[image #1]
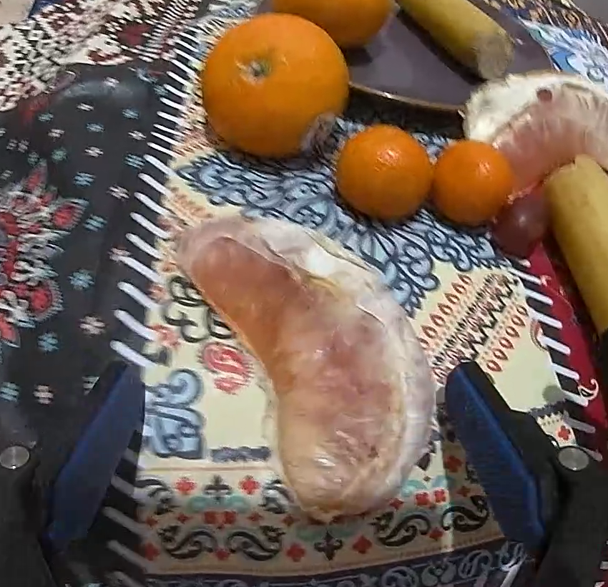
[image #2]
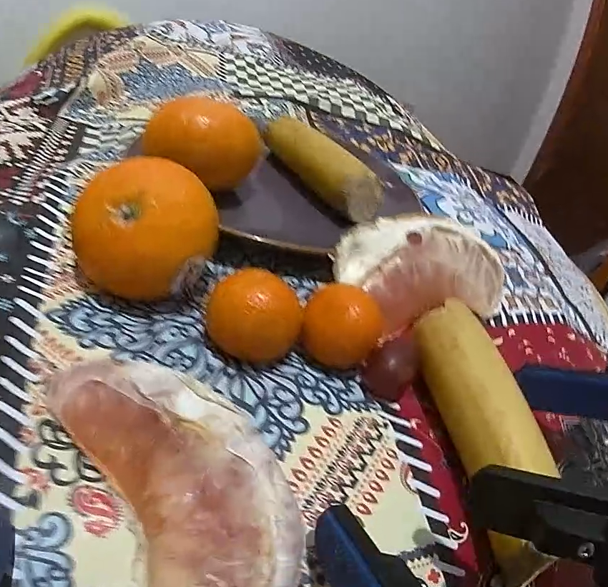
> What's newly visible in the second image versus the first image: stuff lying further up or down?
up
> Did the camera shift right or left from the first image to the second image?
right
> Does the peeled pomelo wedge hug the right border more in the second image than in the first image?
no
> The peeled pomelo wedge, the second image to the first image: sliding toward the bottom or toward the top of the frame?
toward the top
